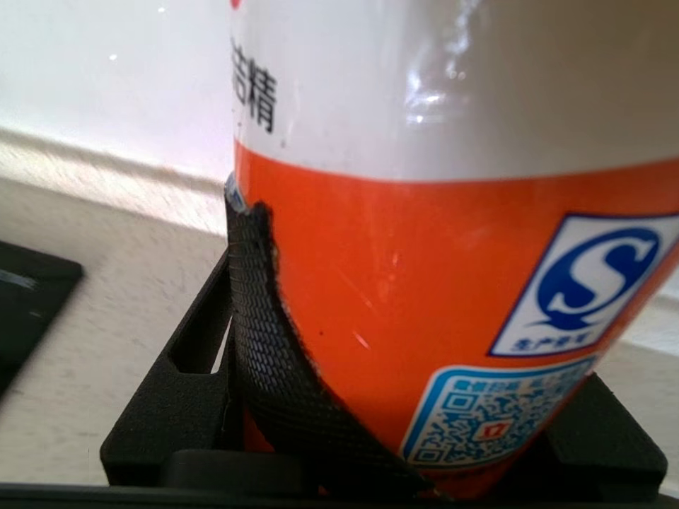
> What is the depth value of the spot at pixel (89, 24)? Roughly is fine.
25 cm
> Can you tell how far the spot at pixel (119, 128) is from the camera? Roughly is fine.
31 cm
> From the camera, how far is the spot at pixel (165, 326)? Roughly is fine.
29 cm
